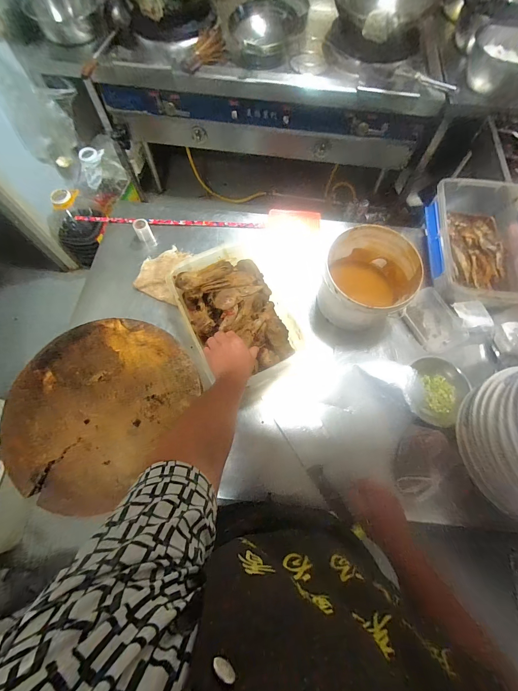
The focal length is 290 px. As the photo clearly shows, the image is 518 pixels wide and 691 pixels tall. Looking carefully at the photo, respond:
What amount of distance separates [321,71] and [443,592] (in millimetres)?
1663

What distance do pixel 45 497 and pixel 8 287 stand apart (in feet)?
4.279

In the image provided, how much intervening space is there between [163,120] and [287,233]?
1146 millimetres

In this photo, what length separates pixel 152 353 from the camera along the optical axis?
26.96 inches

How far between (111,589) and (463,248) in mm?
1017

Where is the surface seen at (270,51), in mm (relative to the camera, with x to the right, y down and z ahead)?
(49, -1215, 1143)

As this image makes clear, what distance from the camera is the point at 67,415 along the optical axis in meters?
0.627

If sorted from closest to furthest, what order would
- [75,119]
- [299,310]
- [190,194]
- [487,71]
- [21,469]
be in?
1. [21,469]
2. [299,310]
3. [487,71]
4. [75,119]
5. [190,194]

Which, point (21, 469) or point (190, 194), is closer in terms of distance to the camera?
point (21, 469)

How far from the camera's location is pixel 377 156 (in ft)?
4.804

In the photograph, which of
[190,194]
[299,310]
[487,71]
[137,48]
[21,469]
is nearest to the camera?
[21,469]

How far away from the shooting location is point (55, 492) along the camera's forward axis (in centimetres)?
58.1

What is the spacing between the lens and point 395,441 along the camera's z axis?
66.6 cm

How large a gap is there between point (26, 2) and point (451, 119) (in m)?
1.693

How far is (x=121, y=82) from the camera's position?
1.171 meters

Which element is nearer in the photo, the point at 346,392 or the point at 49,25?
the point at 346,392

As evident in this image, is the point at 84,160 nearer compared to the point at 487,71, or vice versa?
the point at 487,71

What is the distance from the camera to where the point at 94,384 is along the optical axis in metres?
0.656

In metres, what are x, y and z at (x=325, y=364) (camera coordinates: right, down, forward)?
(0.167, 0.046, 0.734)

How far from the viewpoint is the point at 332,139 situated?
4.450 ft

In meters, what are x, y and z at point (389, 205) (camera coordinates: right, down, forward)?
(0.765, -0.823, 1.667)

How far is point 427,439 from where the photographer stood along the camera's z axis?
0.633 metres

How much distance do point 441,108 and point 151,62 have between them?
121.6 cm
